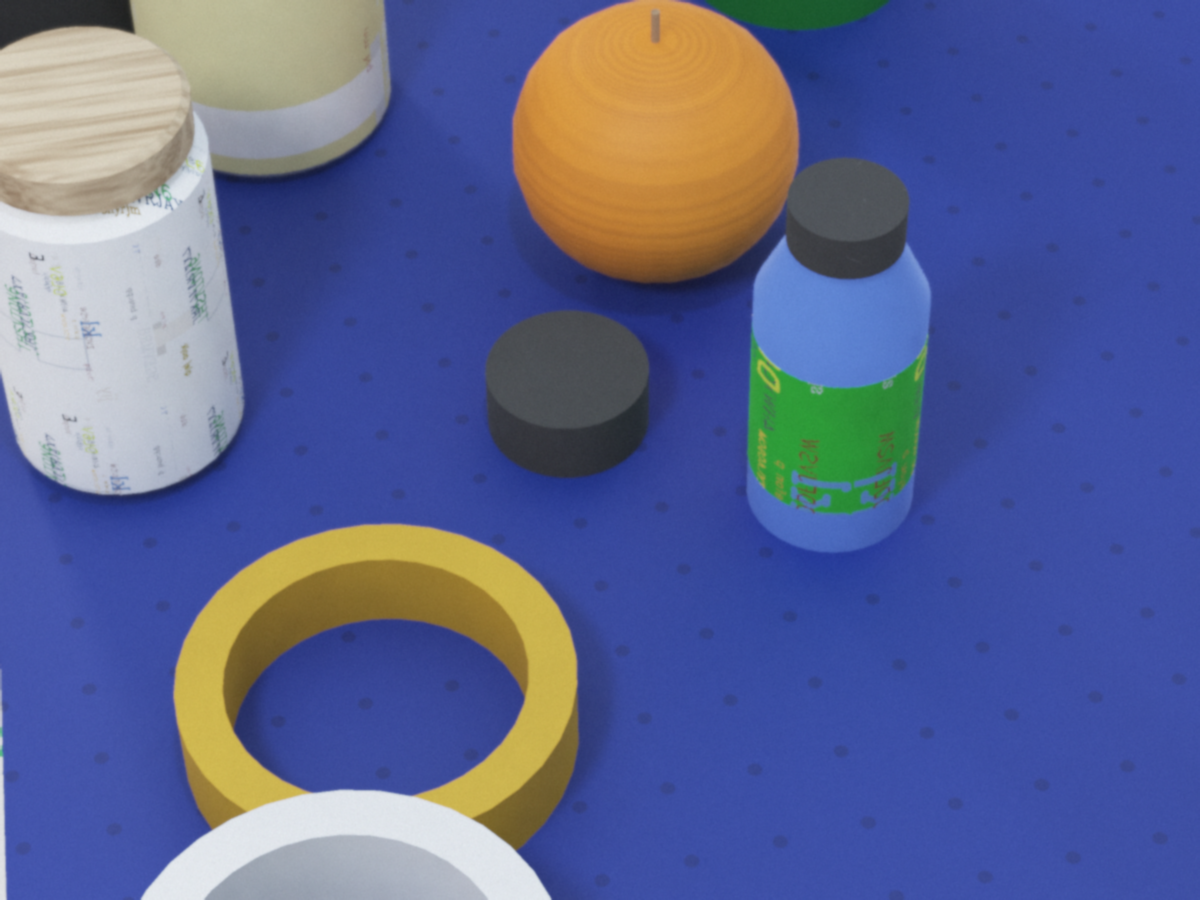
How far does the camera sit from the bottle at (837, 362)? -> Approx. 771 mm
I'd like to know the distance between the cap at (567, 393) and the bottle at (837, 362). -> Approx. 95 mm
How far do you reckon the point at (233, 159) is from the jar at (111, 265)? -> Approx. 150 mm
